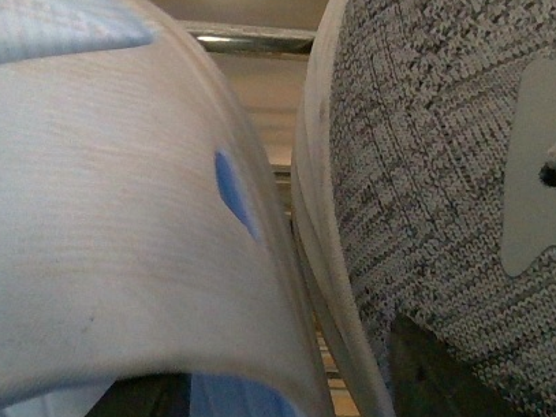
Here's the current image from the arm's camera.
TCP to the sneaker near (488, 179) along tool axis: 6 millimeters
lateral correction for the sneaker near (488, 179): right
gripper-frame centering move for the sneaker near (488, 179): 33 millimeters right and 28 millimeters up
